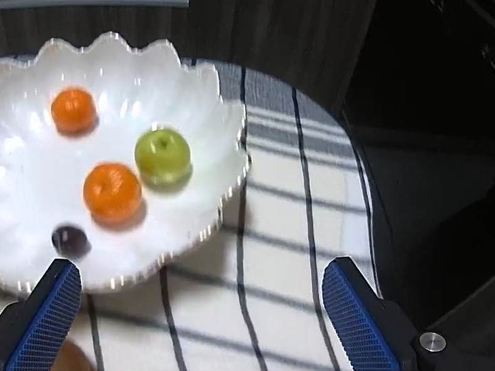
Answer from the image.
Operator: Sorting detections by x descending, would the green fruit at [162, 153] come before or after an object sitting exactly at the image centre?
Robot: After.
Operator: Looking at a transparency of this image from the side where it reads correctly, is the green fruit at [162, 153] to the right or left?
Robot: Left.
